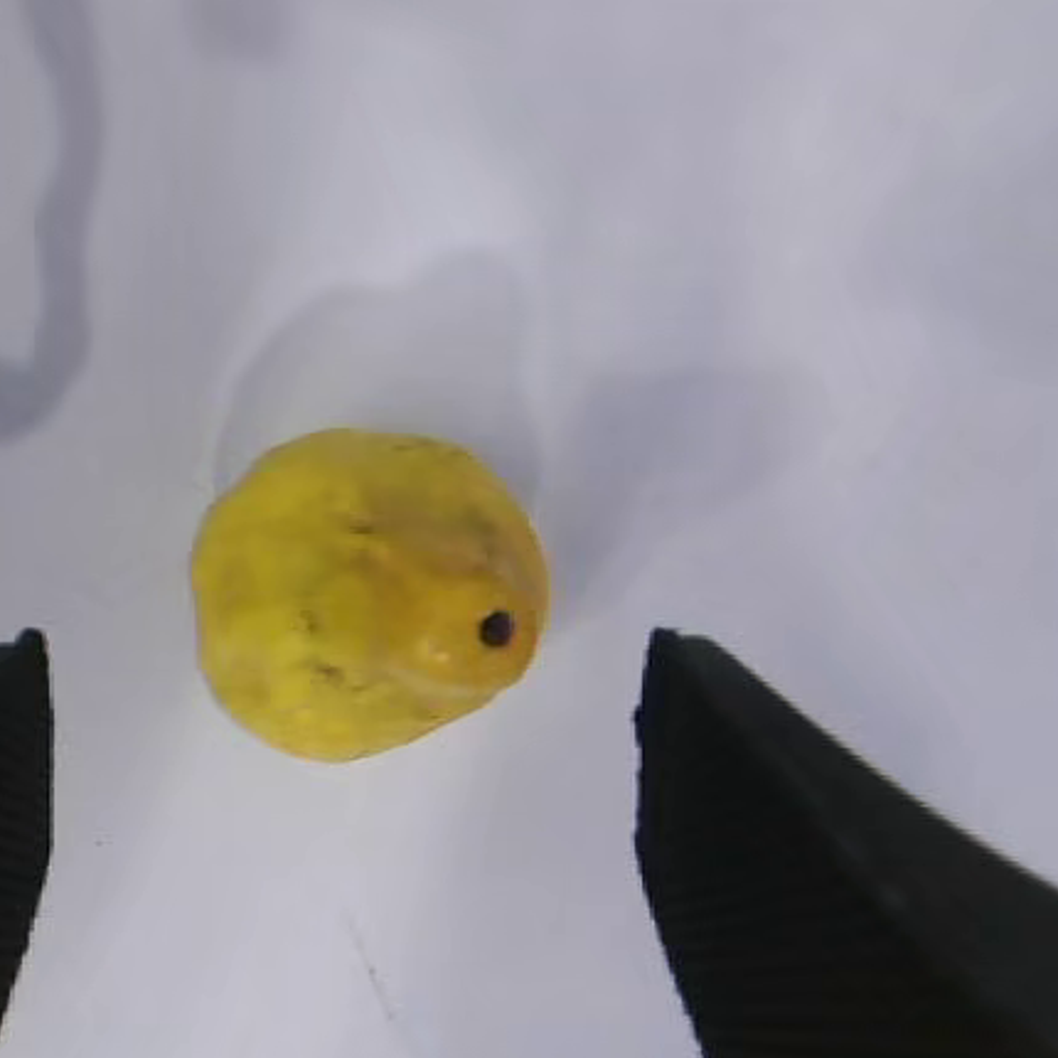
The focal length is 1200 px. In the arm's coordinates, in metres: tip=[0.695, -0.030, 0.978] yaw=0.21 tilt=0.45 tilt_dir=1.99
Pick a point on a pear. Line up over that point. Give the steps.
Pear: pixel (372, 594)
Spot straight below the gripper: (388, 607)
Gap right in the picture ≈ -0.003 m
Gap up in the picture ≈ 0.003 m
Picture right, in the arm's axes = (cos(yaw), sin(yaw)) = (cos(0.21), sin(0.21)) = (0.978, 0.208)
Picture up, in the arm's axes = (-sin(yaw), cos(yaw)) = (-0.208, 0.978)
Move = gap right * picture right + gap up * picture up = -0.003 * (0.978, 0.208) + 0.003 * (-0.208, 0.978) = (-0.004, 0.002) m
Target = tip + move = (0.695, -0.030) + (-0.004, 0.002) = (0.691, -0.028) m
Distance to move = sqrt((-0.004)^2 + 0.002^2) = 0.004 m
Lined up already (within 0.02 m)? 0.004 < 0.02, so yes
